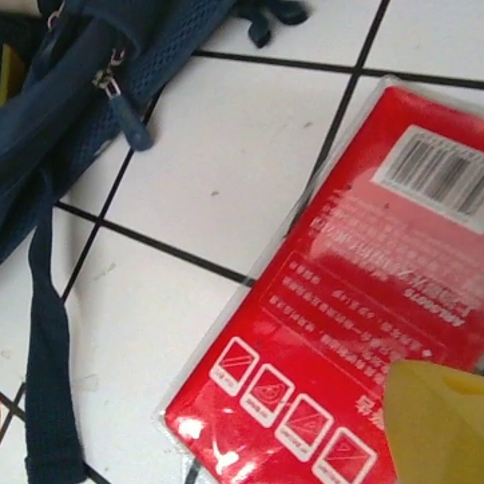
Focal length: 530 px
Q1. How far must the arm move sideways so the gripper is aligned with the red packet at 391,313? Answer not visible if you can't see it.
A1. 3in right

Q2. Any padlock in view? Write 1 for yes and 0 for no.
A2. 0

